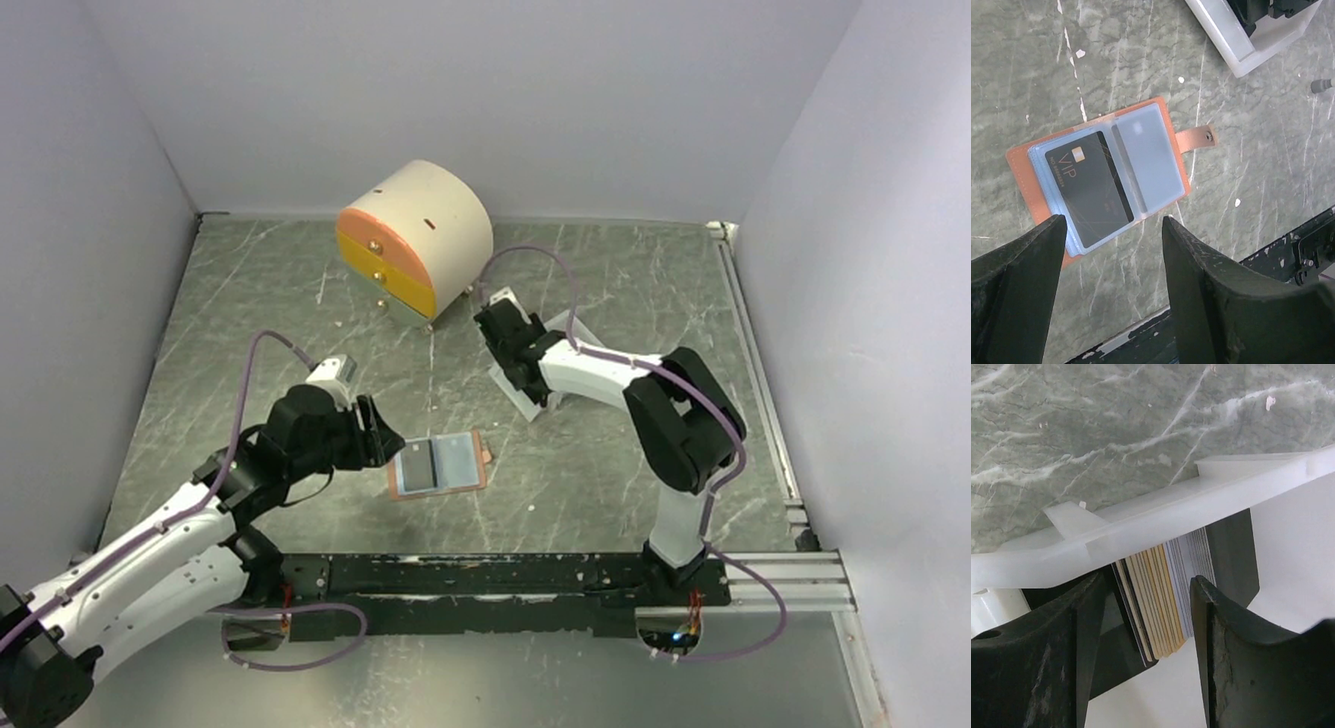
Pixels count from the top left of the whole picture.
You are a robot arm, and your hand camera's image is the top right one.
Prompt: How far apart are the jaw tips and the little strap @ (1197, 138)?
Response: 17.9 cm.

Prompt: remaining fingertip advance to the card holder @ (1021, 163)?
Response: 7.6 cm.

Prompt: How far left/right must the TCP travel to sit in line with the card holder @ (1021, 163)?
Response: 8.2 cm left.

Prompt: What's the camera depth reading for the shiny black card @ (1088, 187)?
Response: 24.8 cm.

